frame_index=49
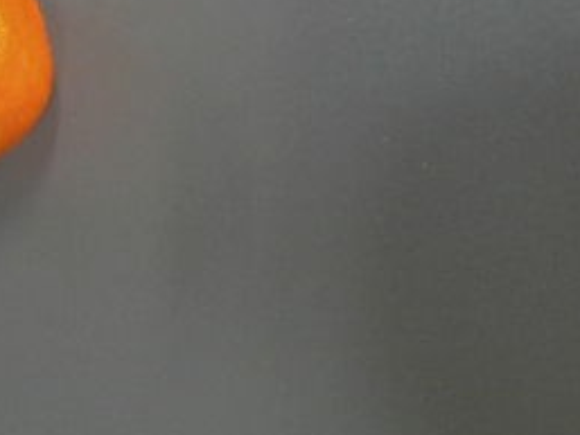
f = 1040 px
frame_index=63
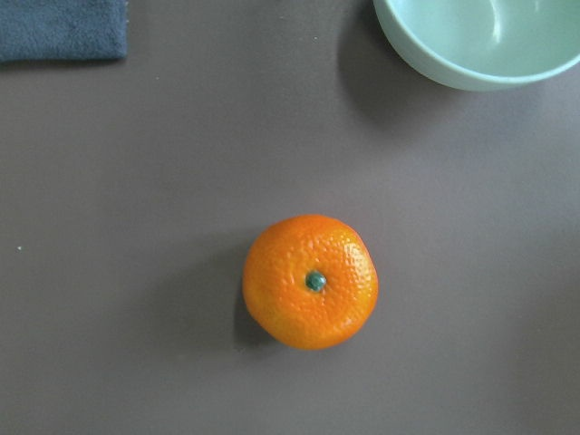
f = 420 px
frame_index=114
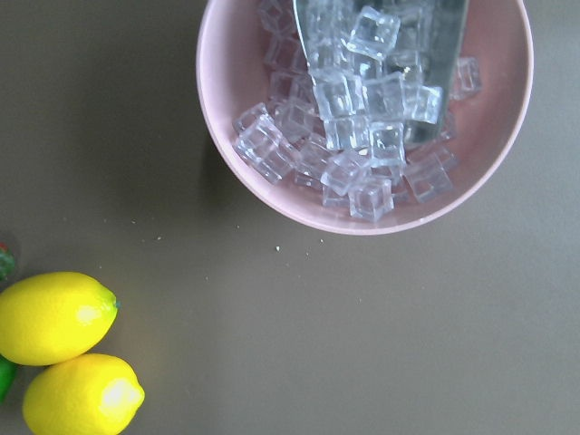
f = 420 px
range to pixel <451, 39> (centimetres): 26
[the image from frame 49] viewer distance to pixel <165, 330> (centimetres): 32
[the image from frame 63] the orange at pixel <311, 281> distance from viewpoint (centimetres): 20
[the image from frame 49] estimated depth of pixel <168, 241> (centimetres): 33
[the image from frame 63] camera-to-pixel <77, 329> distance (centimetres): 24
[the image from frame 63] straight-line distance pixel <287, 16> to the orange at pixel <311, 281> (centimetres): 17
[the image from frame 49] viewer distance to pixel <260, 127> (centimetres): 33
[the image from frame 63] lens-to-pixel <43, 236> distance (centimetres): 25
